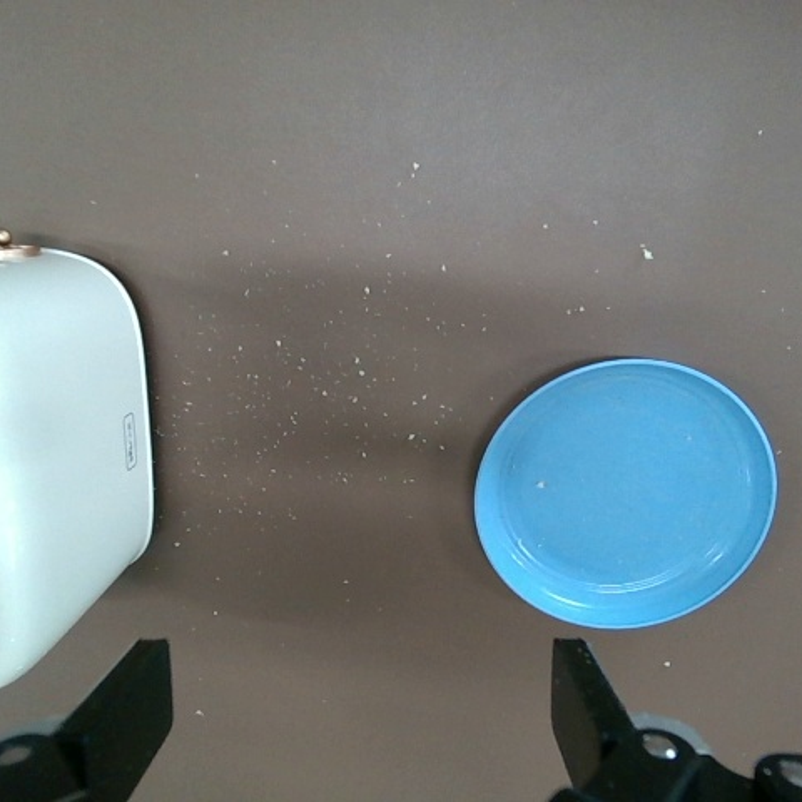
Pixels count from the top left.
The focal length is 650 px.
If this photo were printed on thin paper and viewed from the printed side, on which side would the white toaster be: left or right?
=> left
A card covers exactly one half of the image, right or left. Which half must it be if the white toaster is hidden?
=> left
